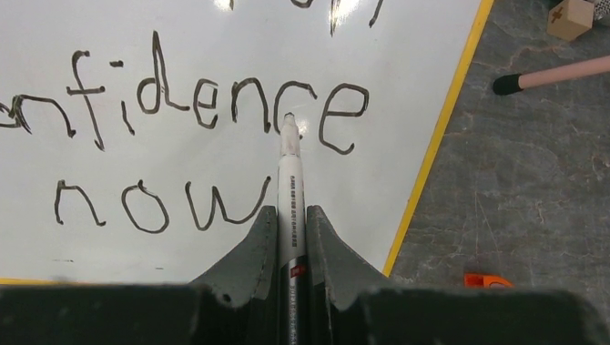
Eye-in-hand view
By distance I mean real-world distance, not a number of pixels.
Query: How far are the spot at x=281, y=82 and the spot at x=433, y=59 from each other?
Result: Straight line: 8.2cm.
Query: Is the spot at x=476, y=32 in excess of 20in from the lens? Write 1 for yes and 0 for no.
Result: 0
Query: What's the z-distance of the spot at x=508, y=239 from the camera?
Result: It's about 38.7cm away.
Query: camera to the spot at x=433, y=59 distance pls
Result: Somewhere near 20.8cm.
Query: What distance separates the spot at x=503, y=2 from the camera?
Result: The depth is 43.8cm.
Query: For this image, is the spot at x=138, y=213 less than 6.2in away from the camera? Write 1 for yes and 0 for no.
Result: 0
